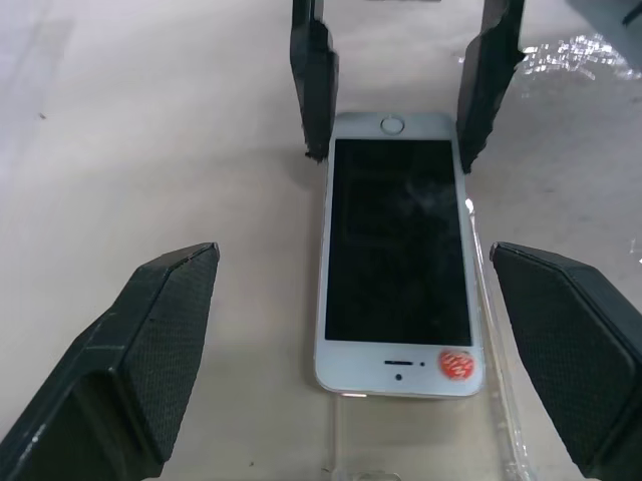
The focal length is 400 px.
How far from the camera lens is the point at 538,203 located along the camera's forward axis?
0.574 feet

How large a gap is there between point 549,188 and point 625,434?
0.14 metres

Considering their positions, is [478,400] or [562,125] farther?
[562,125]

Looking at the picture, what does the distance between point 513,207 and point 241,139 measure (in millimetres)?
137

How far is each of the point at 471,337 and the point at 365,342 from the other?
0.04 metres

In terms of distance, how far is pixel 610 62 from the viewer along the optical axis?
22.2cm

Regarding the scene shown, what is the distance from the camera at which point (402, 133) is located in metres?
0.17

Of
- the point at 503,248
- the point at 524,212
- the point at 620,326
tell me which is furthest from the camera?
the point at 524,212

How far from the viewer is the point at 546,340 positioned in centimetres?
7.7

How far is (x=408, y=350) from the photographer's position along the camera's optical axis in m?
0.13

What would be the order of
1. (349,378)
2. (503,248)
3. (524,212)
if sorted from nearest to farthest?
(503,248) → (349,378) → (524,212)

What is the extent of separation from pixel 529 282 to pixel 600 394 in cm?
2.7

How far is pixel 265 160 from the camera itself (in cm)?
19.9

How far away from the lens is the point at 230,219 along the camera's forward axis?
0.18 meters

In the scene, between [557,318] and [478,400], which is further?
[478,400]

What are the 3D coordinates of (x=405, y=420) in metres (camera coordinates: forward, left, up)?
(0.132, -0.029, -0.060)

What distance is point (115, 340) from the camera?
60 mm

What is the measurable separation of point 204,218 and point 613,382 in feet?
0.52

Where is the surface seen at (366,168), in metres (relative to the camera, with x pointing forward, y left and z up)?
(0.164, -0.019, 0.030)

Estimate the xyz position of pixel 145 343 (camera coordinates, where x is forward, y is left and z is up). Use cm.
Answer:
(6.3, 2.8, -1.6)

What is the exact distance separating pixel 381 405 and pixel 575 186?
0.431 feet

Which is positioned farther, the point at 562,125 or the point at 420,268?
the point at 562,125

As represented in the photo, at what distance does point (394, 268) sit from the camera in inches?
5.57
